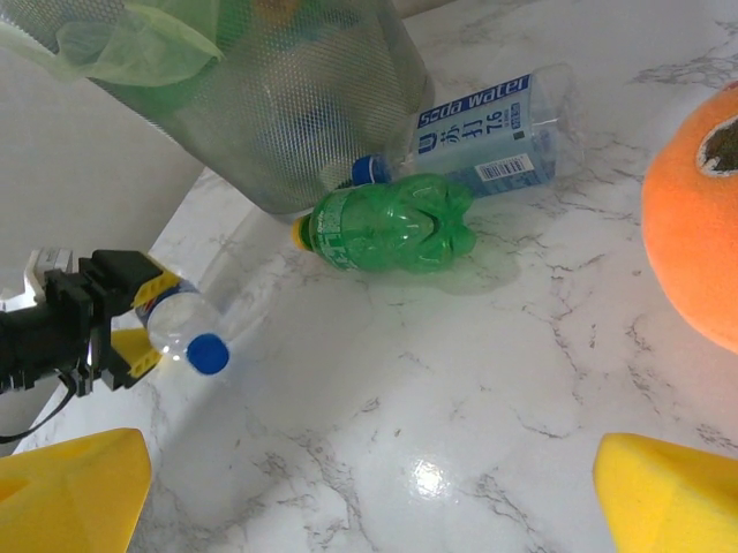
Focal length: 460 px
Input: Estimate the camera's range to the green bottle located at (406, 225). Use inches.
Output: 10.4 in
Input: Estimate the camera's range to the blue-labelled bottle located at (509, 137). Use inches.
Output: 10.2 in
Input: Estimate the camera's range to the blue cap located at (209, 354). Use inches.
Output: 14.0 in
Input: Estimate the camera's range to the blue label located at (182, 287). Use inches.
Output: 15.6 in
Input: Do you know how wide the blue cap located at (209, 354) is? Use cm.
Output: 3.2 cm
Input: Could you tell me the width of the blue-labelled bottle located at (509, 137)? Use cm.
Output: 6.4 cm
